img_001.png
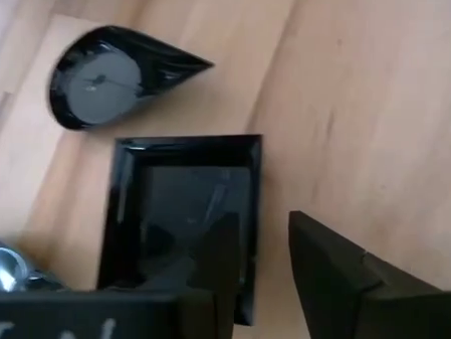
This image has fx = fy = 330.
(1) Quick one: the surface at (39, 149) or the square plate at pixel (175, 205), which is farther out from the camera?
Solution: the surface at (39, 149)
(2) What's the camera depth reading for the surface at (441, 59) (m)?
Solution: approximately 0.112 m
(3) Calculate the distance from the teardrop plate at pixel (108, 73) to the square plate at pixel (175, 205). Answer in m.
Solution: approximately 0.068 m
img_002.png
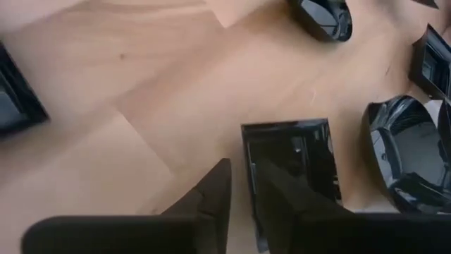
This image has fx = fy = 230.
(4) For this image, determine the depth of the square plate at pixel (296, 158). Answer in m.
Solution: approximately 0.112 m
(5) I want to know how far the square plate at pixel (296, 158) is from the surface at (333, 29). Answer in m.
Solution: approximately 0.114 m
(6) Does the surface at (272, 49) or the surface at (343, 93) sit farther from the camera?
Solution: the surface at (343, 93)
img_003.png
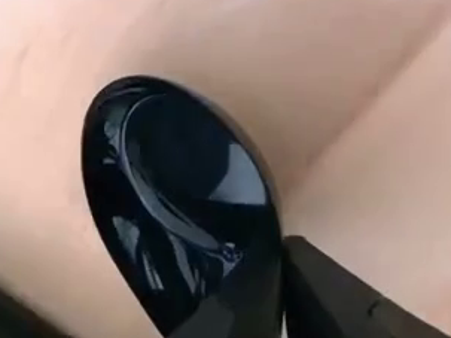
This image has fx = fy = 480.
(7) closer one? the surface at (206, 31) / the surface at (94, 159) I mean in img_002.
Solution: the surface at (94, 159)
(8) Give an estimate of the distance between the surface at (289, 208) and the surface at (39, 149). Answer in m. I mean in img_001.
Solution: approximately 0.131 m
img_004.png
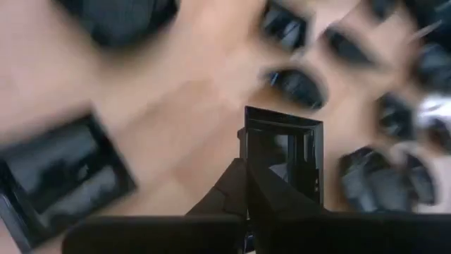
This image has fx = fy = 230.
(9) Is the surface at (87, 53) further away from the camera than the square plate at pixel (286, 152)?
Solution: yes
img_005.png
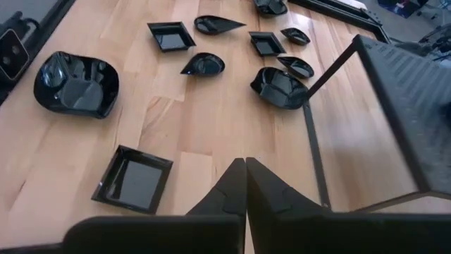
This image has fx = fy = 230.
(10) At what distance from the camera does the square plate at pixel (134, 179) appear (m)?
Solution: approximately 0.246 m
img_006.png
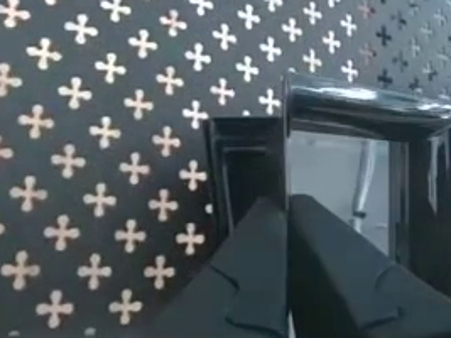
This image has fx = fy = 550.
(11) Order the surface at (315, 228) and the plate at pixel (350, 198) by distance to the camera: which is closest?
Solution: the surface at (315, 228)
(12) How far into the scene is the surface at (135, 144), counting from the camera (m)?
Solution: approximately 0.132 m
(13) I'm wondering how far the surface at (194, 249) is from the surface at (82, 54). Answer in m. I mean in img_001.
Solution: approximately 0.127 m
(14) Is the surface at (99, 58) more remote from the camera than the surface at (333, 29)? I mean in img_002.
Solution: no
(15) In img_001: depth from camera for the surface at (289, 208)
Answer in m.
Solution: approximately 0.120 m
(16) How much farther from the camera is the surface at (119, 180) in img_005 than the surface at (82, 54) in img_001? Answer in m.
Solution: 0.082 m
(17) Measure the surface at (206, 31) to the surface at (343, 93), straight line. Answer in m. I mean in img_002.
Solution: approximately 0.114 m
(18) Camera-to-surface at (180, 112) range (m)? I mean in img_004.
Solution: approximately 0.186 m
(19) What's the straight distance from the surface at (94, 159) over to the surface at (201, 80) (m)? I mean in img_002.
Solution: approximately 0.066 m
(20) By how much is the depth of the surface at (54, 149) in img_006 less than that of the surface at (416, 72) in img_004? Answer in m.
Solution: 0.227 m
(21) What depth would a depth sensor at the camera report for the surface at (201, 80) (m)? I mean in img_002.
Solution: approximately 0.127 m
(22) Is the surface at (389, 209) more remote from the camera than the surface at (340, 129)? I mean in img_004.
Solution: no
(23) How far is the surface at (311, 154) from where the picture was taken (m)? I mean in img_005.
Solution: approximately 0.350 m
